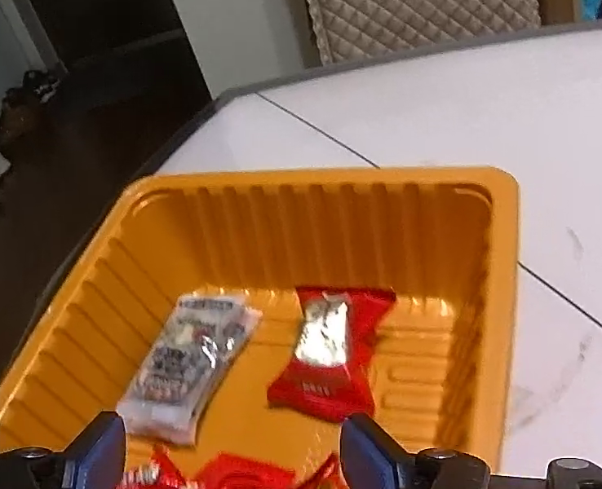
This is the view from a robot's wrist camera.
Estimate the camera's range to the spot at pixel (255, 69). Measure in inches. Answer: approx. 56 in
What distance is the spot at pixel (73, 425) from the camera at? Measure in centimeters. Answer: approx. 27 cm
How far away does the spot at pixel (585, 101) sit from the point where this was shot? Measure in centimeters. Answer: approx. 43 cm
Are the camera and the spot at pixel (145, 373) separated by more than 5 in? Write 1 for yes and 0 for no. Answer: 1
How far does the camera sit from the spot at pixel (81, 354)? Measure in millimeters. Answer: approx. 287 mm
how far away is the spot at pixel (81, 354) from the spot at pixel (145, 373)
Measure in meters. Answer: approx. 0.03 m
